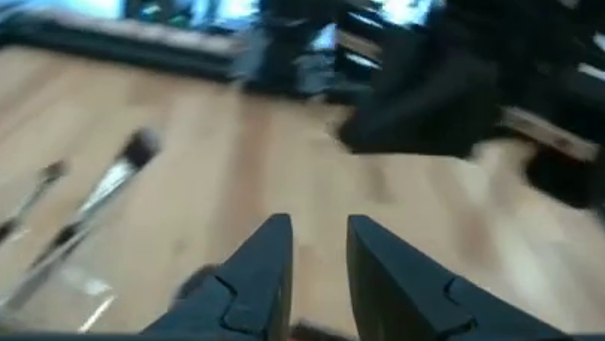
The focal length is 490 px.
depth at the surface at 139,154: 0.27 meters
farthest of the surface at 3,21 and the surface at 118,290: The surface at 3,21
the surface at 487,17 depth estimate: 0.23 meters
the surface at 278,23 z-depth: 0.60 meters
